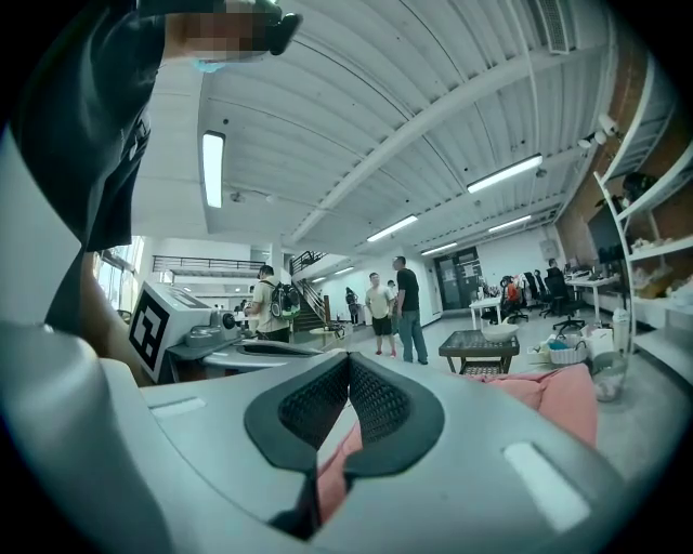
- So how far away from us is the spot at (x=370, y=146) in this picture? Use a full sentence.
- The range from the camera to the spot at (x=370, y=146) is 67.5 inches.
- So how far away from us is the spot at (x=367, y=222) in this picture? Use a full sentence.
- The range from the camera to the spot at (x=367, y=222) is 146.0 inches.
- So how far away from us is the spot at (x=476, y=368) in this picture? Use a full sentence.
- The range from the camera to the spot at (x=476, y=368) is 47.9 inches.
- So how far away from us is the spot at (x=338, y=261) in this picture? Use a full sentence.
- The range from the camera to the spot at (x=338, y=261) is 204.2 inches.
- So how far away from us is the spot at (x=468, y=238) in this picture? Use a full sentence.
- The range from the camera to the spot at (x=468, y=238) is 182.2 inches.
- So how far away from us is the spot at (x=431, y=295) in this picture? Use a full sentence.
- The range from the camera to the spot at (x=431, y=295) is 210.2 inches.
